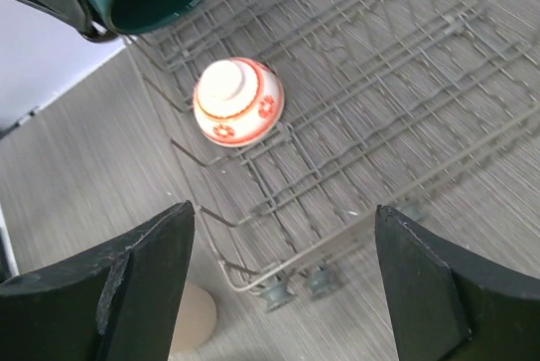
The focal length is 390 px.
The breadth of the small red-and-white patterned bowl @ [238, 94] is about 10.4 cm.
The small red-and-white patterned bowl @ [238, 94] is at a depth of 42.6 cm.
The vector from the small red-and-white patterned bowl @ [238, 94] to the beige cup @ [196, 322] has a length of 23.4 cm.
